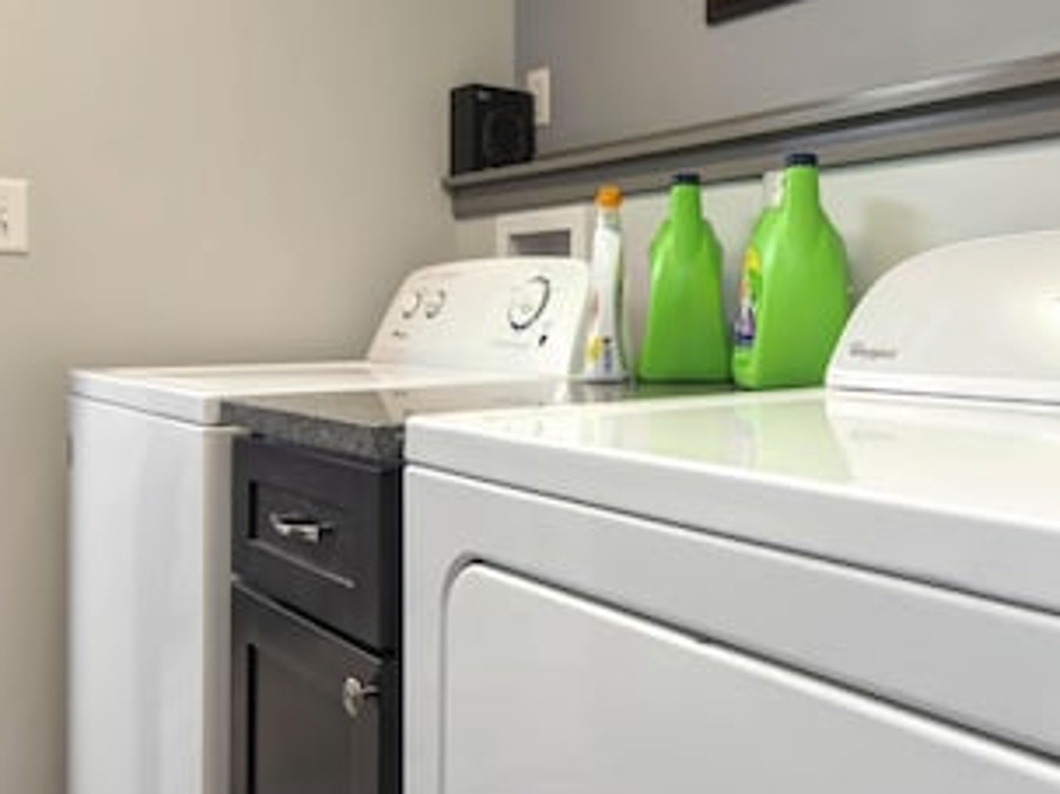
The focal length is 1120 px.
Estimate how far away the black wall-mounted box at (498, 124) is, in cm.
225.4
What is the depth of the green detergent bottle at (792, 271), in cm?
147.3
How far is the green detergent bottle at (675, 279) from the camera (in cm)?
164.2
